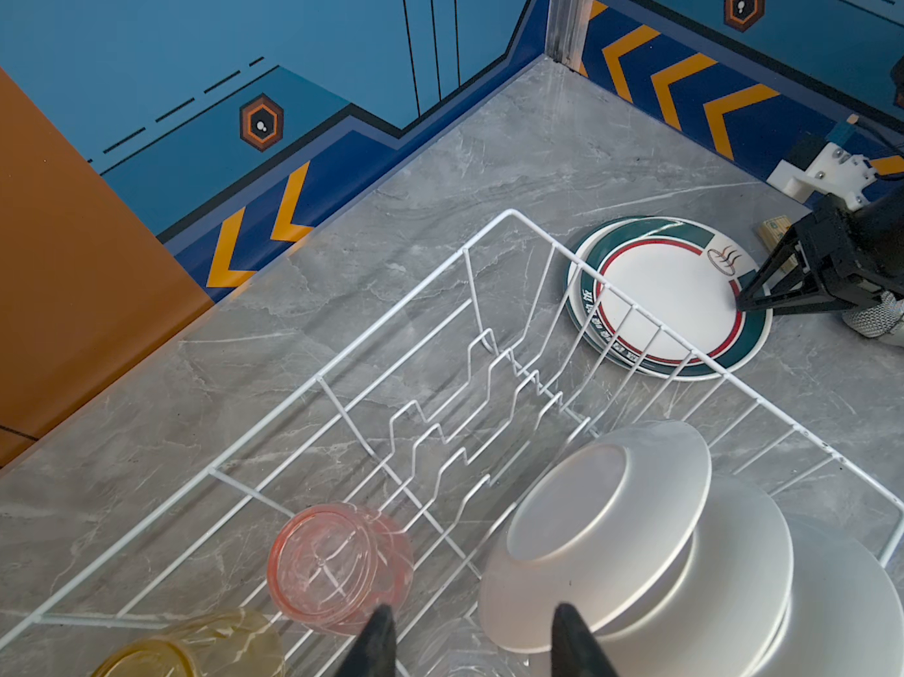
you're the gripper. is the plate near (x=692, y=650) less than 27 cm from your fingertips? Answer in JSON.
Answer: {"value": true}
